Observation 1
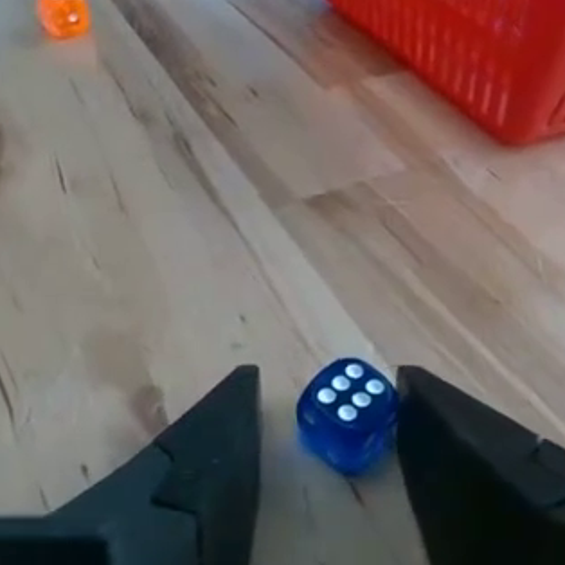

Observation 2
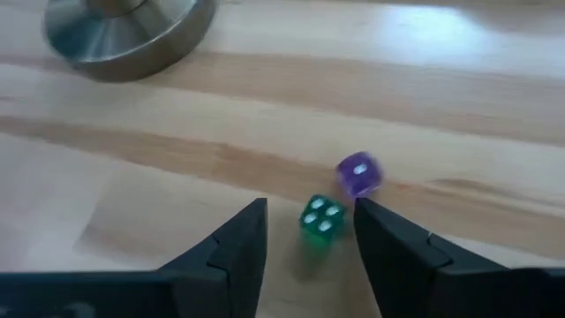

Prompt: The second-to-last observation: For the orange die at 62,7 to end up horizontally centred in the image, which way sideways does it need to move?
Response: right

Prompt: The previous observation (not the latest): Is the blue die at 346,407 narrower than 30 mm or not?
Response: yes

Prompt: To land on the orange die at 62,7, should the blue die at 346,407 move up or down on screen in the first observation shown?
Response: up

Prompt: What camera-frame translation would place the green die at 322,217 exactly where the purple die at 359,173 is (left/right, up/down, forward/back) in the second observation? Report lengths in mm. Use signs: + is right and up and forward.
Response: 15, 16, 4

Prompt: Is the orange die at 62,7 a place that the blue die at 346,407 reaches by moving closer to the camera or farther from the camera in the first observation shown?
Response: farther

